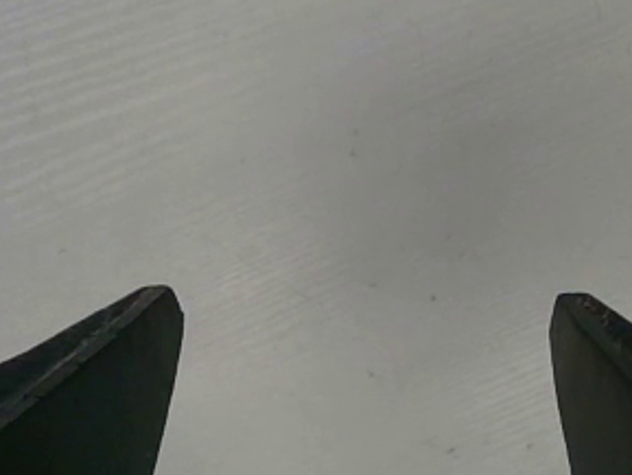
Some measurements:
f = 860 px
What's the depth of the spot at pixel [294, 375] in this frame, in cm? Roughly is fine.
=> 33 centimetres
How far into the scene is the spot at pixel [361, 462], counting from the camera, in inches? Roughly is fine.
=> 14 inches
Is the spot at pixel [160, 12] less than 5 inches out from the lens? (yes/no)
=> no
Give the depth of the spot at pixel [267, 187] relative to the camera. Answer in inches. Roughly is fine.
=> 12 inches
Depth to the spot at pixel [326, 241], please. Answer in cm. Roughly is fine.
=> 32 centimetres
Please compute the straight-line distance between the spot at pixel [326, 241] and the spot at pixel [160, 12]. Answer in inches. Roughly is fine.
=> 4 inches
